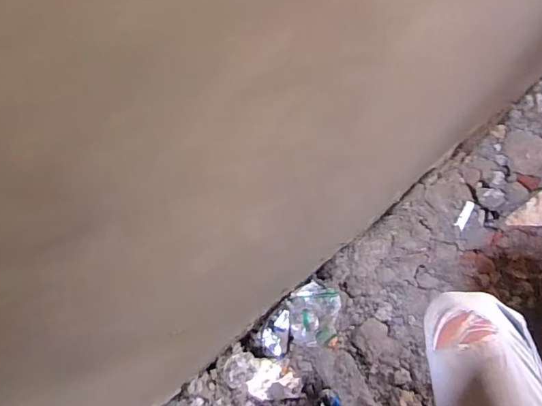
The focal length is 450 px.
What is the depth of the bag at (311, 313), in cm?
90.2
